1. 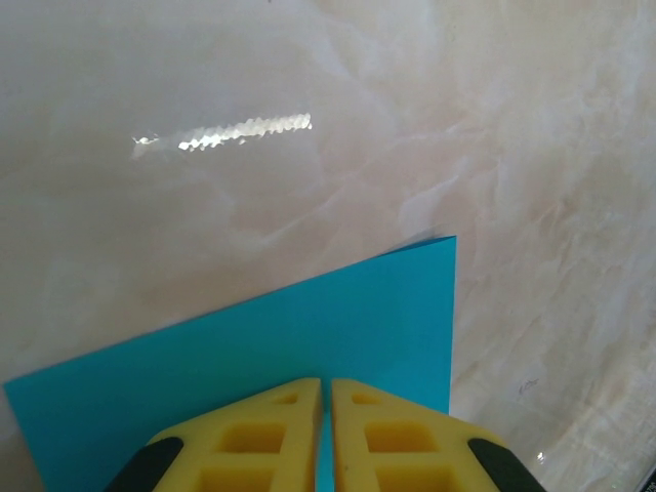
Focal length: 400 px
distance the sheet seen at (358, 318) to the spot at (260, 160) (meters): 0.044
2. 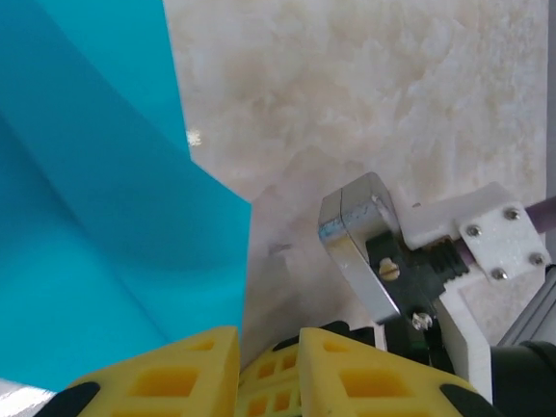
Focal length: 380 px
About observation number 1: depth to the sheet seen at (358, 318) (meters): 0.094
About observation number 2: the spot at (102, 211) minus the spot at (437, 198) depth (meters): -0.161
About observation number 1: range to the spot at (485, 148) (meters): 0.106
